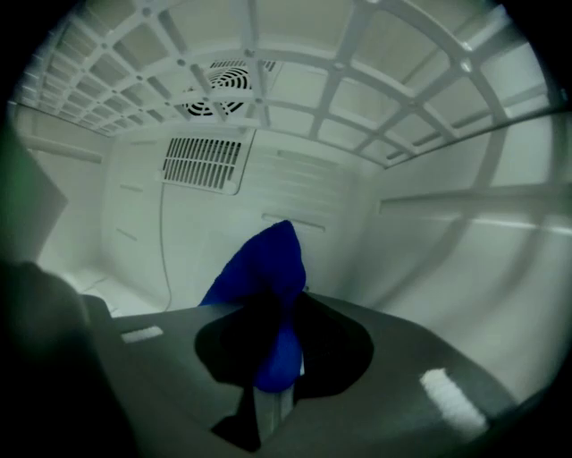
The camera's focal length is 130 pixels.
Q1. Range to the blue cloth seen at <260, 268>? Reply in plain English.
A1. In this image, the depth of the blue cloth seen at <260, 268> is roughly 0.101 m.

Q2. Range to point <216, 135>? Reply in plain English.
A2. In this image, the depth of point <216, 135> is roughly 0.110 m.

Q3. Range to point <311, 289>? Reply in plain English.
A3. In this image, the depth of point <311, 289> is roughly 0.123 m.

